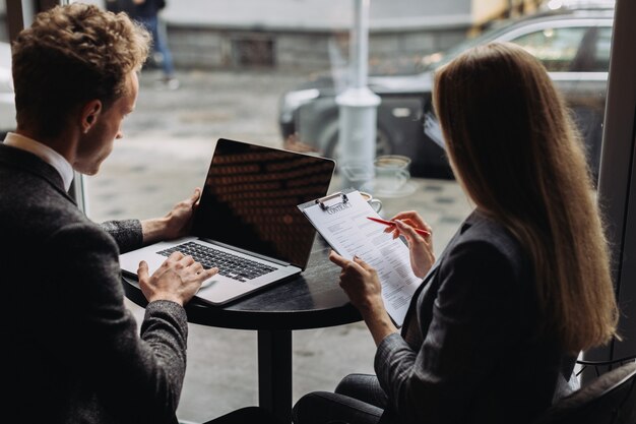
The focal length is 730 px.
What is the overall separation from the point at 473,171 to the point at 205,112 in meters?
7.51

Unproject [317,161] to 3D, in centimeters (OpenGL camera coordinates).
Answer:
(0, 11, -164)

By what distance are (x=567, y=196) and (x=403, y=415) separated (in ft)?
1.49

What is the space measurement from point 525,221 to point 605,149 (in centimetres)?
72

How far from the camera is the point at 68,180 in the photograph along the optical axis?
4.14 ft

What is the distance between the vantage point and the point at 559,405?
1.12 m

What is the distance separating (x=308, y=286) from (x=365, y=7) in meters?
3.29

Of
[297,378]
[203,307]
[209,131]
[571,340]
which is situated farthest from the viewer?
[209,131]

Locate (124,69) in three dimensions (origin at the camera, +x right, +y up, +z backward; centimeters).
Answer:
(-34, 25, -128)

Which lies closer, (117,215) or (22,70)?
(22,70)

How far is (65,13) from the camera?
125cm

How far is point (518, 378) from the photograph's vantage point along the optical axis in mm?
1160

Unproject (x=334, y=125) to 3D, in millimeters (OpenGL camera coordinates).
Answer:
(119, 613, -5211)

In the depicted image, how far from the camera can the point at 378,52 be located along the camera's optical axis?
27.7 ft

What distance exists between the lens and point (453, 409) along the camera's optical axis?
3.83ft

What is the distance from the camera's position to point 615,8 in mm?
1675

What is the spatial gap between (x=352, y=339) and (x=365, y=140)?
1871 mm

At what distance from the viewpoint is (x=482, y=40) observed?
434 cm

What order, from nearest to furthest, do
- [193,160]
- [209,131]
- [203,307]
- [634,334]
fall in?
[203,307], [634,334], [193,160], [209,131]

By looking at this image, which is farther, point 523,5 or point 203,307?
point 523,5

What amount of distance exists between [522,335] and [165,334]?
622mm

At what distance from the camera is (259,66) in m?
11.0

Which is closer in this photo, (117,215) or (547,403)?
(547,403)
